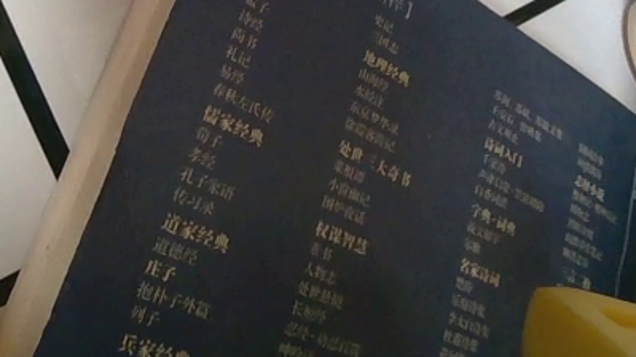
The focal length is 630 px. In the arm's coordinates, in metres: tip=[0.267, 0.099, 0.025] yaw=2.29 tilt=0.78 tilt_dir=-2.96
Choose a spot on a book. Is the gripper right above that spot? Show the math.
Book: at (341, 182)
Where the gripper would land: (247, 316)
Gap right in the picture: about 0.018 m
Gap up in the picture: about 0.021 m
Picture right, in the arm's axes = (cos(yaw), sin(yaw)) = (cos(2.29), sin(2.29)) = (-0.659, 0.752)
Picture up, in the arm's axes = (-sin(yaw), cos(yaw)) = (-0.752, -0.659)
Move = gap right * picture right + gap up * picture up = 0.018 * (-0.659, 0.752) + 0.021 * (-0.752, -0.659) = (-0.028, 0.000) m
New position = tip + move = (0.267, 0.099) + (-0.028, 0.000) = (0.239, 0.099) m
Distance to move = sqrt((-0.028)^2 + 0.000^2) = 0.028 m
Lined up (within 0.02 m)? 0.028 >= 0.02, so no
